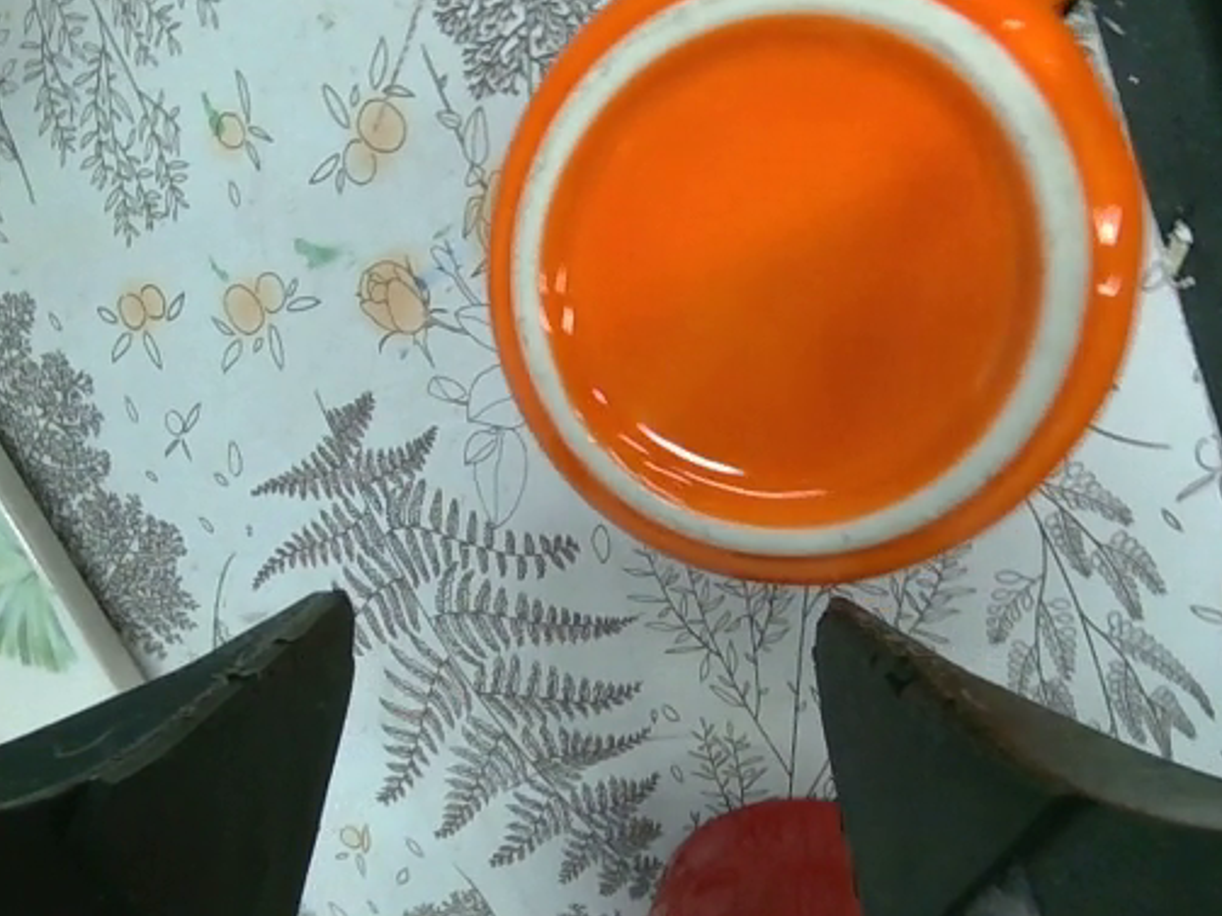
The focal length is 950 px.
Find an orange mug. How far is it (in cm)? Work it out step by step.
Location: (817, 241)
Opposite edges: (491, 253), (1140, 253)
Span in pixels = 1140 - 491 = 649 px
True span ~ 7.7 cm
Depth = focal length * true span / span in pixels = 950 * 7.7 / 649 = 11.3 cm
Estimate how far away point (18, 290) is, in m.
0.266
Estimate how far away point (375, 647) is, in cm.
26.0
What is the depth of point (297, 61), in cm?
21.9
